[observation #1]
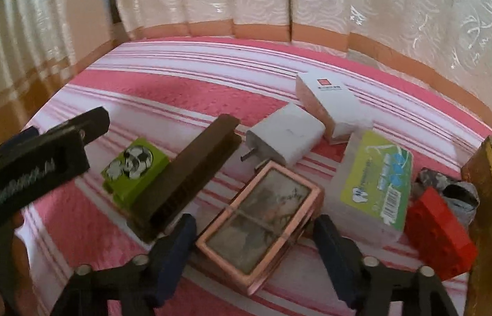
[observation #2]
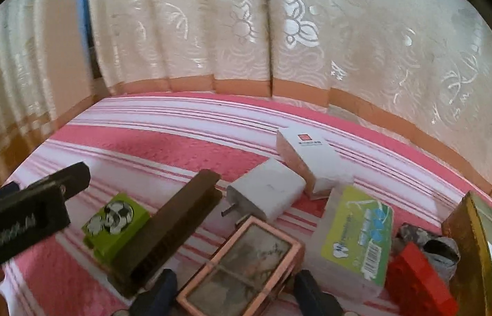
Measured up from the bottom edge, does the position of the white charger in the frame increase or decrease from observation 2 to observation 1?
increase

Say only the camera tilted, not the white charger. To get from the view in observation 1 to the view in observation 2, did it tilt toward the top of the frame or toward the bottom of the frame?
toward the top of the frame

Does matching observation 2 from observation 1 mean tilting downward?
no

